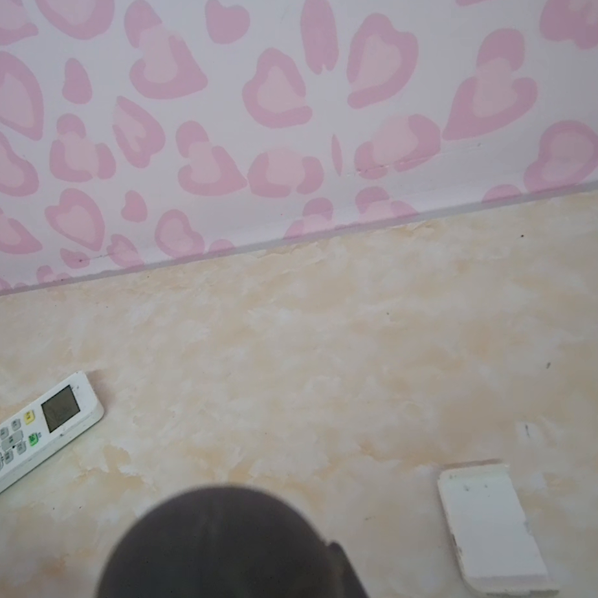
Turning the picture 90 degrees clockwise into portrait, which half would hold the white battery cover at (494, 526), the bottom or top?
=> Bottom.
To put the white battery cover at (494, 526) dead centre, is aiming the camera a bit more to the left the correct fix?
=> No.
